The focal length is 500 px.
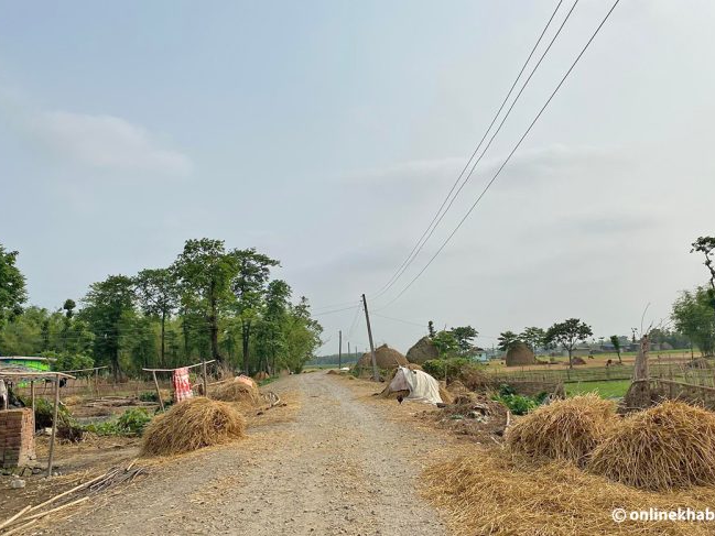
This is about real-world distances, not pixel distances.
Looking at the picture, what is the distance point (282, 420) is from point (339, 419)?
5.29 feet

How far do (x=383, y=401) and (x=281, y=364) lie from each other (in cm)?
4641

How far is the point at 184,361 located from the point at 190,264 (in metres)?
26.8

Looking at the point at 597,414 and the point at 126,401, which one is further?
the point at 126,401

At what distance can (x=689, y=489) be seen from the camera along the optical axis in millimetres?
5405

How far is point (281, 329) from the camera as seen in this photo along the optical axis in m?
53.7

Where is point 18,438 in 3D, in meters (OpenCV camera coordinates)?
(-6.45, 3.26, 9.74)

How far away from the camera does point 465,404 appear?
521 inches

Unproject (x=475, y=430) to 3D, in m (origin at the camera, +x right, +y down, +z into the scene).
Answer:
(2.52, 3.49, 10.57)

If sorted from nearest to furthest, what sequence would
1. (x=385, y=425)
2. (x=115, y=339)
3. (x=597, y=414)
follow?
(x=597, y=414) < (x=385, y=425) < (x=115, y=339)

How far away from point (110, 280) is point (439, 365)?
41.0 meters

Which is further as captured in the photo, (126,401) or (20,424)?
(126,401)

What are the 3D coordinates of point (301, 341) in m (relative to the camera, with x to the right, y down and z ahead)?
(-7.17, 9.51, 64.37)

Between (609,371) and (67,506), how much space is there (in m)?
31.4

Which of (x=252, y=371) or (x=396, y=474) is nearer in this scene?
(x=396, y=474)

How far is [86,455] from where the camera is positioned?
11.5 metres

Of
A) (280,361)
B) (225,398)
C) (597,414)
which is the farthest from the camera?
(280,361)

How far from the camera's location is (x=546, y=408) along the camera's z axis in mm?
7417

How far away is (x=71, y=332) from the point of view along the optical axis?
47904mm

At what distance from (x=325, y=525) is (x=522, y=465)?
10.1ft

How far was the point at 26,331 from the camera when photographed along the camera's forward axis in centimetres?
5011

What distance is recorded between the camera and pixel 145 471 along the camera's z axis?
8.28 meters

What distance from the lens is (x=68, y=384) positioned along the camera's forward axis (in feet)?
107
